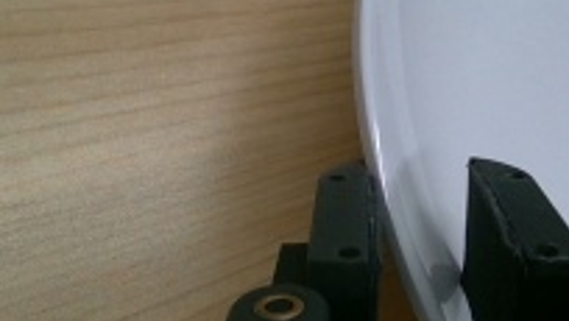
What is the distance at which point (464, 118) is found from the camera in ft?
0.50

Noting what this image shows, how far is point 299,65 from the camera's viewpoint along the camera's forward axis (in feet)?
0.51

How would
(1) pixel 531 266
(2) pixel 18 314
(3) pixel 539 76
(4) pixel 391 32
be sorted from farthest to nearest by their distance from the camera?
(3) pixel 539 76 > (4) pixel 391 32 > (2) pixel 18 314 > (1) pixel 531 266

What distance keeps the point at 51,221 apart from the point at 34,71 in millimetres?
31

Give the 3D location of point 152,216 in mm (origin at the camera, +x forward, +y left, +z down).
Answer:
(126, 26, 11)

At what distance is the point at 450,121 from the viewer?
0.15 meters

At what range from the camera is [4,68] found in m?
0.13

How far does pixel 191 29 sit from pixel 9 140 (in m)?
0.05

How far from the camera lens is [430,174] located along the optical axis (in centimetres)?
12.3

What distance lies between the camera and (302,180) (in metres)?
0.14

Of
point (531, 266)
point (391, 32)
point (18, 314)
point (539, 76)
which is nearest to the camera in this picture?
point (531, 266)

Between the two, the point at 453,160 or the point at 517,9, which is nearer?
the point at 453,160

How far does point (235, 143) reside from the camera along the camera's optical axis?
0.460ft

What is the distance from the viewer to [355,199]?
9.0 centimetres

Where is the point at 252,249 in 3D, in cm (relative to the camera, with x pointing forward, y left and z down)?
(13.2, 0.6, 1.9)

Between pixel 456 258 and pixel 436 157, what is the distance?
0.03 m

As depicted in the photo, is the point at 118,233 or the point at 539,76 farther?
the point at 539,76

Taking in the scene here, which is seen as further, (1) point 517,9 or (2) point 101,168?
(1) point 517,9

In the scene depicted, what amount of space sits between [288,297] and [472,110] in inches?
4.08

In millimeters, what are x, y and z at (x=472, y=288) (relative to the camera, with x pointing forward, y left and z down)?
(92, -30, 20)

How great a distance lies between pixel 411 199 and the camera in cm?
10.6

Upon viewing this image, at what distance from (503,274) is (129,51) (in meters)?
0.10
